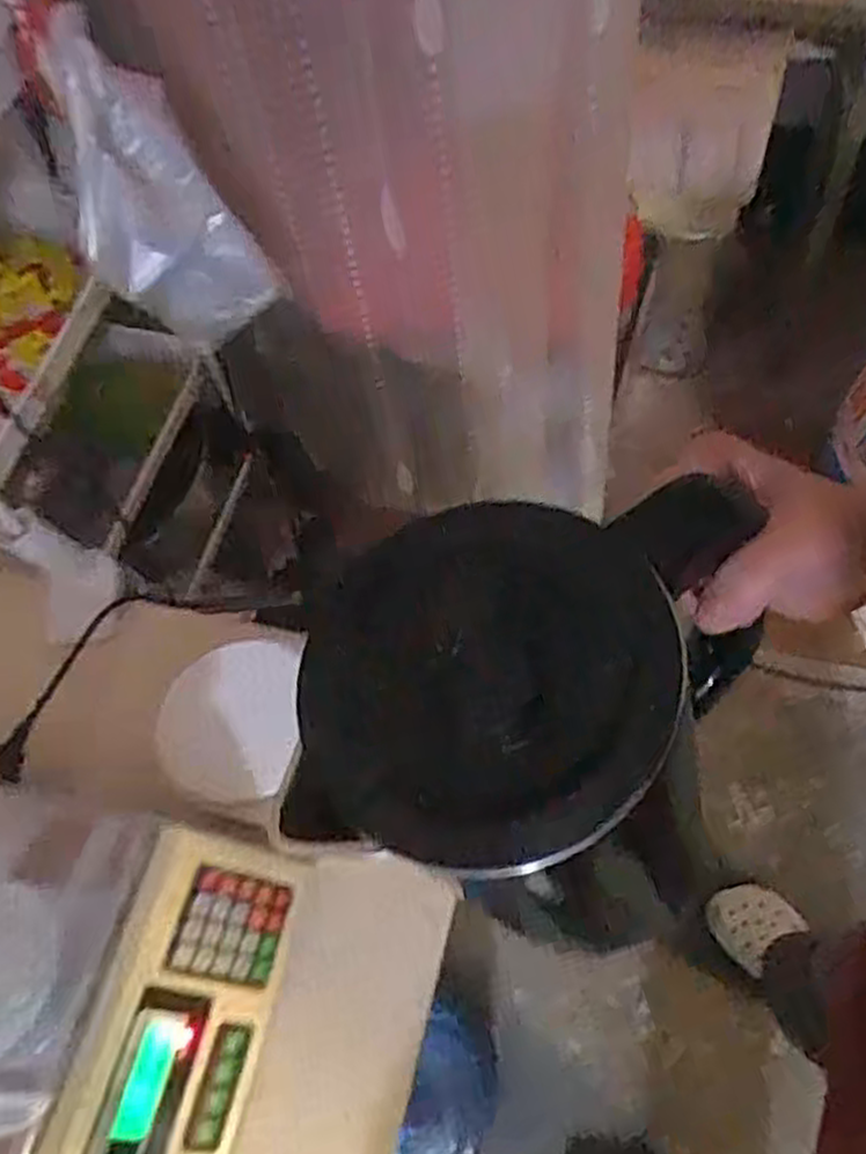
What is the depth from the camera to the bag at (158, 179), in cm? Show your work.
Edge pixels: (48, 14), (240, 328)
Physical span across the view: about 36.4 cm
Apparent span = sqrt((240 - 48)^2 + (328 - 14)^2) = 368 px
Focal length: about 860 px
Distance from the camera = focal length * physical span / apparent span = 860 * 36.4 / 368 = 85.1 cm
